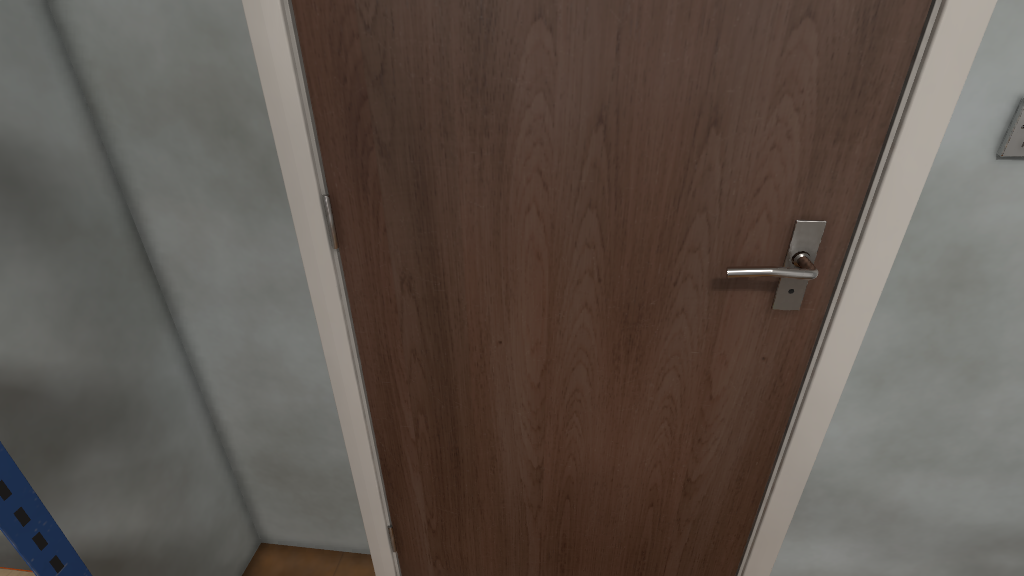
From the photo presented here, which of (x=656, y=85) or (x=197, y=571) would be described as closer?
(x=656, y=85)

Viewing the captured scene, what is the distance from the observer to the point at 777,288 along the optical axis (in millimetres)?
789

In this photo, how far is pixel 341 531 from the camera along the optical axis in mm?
1411

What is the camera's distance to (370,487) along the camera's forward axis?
111.8 centimetres

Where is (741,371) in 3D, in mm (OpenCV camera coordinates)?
(390, 142, 876)

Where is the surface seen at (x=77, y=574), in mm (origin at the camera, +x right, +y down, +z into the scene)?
(-475, 313, 563)

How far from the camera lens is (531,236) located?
31.45 inches

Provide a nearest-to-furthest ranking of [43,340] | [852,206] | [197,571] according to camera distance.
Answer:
[852,206], [43,340], [197,571]

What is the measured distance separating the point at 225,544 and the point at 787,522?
4.361ft

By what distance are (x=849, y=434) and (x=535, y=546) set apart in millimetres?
707

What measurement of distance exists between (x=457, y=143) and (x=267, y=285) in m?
0.545

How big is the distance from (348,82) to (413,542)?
1.021 metres

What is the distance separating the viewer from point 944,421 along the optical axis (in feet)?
3.294

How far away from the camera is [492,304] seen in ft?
2.849

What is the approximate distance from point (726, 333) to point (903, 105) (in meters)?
0.388

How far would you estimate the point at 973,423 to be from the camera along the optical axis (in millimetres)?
998

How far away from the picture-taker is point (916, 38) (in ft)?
2.016

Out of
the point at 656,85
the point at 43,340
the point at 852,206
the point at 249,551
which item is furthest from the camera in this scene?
the point at 249,551

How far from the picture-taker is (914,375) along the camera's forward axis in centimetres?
96.2

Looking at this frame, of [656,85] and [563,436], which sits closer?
[656,85]

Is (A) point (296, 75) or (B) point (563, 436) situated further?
(B) point (563, 436)

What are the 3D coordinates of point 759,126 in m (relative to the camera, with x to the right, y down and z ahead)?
(0.328, -0.214, 0.683)

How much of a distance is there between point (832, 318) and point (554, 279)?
43.4 centimetres
